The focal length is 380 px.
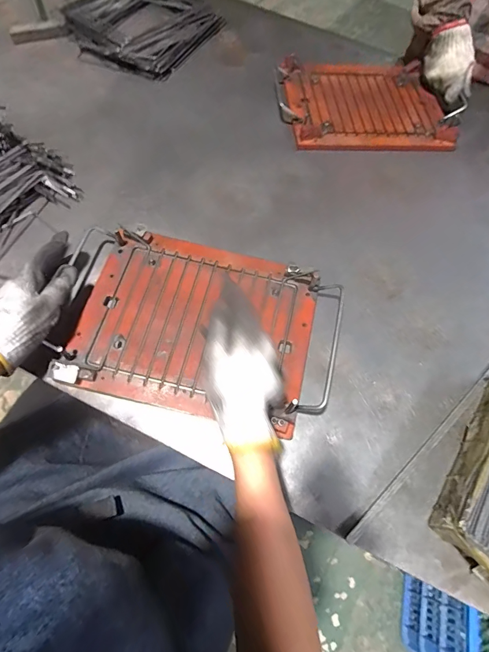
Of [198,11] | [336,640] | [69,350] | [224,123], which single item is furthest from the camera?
[336,640]

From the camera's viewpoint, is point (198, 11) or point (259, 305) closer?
point (259, 305)

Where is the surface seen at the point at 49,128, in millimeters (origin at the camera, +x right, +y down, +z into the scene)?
(-342, -347, 665)

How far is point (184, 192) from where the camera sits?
62.1 centimetres

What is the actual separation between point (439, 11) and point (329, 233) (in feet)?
1.649

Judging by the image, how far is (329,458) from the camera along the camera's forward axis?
46.5 centimetres

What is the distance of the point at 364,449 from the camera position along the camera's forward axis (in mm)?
471

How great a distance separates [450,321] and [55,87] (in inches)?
32.01

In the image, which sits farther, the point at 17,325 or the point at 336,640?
the point at 336,640

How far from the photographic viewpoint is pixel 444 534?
1.365 ft

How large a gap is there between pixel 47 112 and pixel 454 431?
838 millimetres

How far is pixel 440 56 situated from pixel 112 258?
716mm

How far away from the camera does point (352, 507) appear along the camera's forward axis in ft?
1.451

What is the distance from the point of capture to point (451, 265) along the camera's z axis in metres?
0.601

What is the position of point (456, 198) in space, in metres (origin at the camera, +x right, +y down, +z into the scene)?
(0.376, -0.226, 0.671)

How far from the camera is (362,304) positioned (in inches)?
21.92

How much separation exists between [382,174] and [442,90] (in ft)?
0.832

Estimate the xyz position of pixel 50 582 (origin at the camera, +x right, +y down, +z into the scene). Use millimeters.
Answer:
(-132, 174, 257)

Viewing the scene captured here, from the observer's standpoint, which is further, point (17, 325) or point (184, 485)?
point (184, 485)

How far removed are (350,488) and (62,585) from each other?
12.52 inches

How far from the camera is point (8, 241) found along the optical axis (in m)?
0.556

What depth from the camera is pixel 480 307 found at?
1.873ft

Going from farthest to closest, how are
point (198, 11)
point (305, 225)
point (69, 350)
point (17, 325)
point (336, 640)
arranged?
point (336, 640) → point (198, 11) → point (305, 225) → point (69, 350) → point (17, 325)
